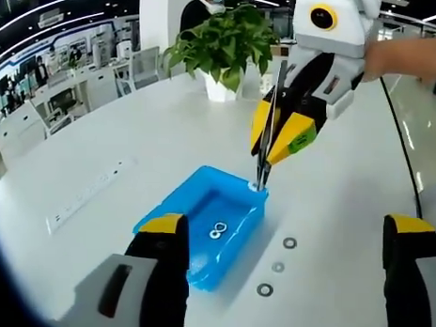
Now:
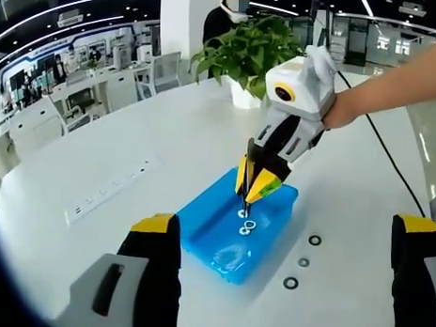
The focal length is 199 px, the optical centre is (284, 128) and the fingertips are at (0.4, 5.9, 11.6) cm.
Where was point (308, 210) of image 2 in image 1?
[283, 210]
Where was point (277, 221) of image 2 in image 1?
[246, 224]
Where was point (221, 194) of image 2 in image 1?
[191, 194]
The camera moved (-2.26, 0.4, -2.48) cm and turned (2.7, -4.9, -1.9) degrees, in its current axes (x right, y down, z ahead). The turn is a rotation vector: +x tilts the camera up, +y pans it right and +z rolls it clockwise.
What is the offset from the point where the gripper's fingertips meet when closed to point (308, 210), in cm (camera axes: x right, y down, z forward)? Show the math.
Match in image 1: (283, 210)
Lens distortion: too large to triangulate
Depth by eye ≈ 31.6 cm
Right of the camera ≈ 4.0 cm
Down from the camera ≈ 13.8 cm
From the fingertips = (right, down, depth) - fingertips = (4.0, 13.8, 31.6) - (0.4, 5.9, 11.6) = (3.6, 7.9, 20.0) cm
Between the fingers? no
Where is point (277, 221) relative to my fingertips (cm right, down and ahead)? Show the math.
Match in image 1: (246, 224)
Lens distortion: too large to triangulate
Depth by eye ≈ 24.5 cm
Right of the camera ≈ -1.0 cm
Down from the camera ≈ 12.4 cm
From the fingertips = (right, down, depth) - fingertips = (-1.0, 12.4, 24.5) - (0.4, 5.9, 11.6) = (-1.4, 6.5, 12.9) cm
Between the fingers? no
